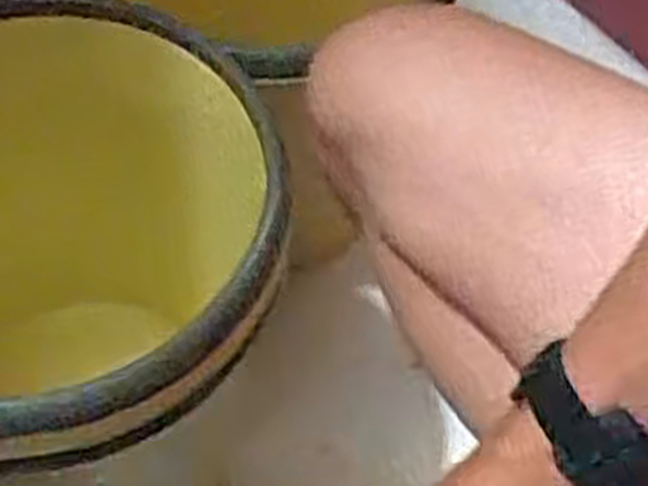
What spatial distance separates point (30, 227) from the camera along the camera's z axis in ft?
2.60

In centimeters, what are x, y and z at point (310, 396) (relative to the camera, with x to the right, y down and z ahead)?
(-1.0, 11.0, 85.3)

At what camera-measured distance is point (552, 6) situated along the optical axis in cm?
110.6

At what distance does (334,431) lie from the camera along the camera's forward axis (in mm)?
858

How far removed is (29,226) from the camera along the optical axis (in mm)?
793

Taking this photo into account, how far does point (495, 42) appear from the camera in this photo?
0.58m

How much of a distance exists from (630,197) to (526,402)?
117 mm

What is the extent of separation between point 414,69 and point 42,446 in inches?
9.78

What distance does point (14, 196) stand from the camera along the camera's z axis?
0.77 metres

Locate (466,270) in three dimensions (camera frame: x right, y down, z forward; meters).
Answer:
(0.068, 0.013, 0.562)

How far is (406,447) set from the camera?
86.5cm

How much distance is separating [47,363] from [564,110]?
475mm

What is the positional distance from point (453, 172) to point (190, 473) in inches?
14.68

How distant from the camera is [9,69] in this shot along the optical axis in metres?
0.69

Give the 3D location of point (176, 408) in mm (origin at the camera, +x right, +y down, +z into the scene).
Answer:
(-70, 78, 556)

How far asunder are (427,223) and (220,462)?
13.29 inches

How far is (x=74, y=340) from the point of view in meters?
0.86
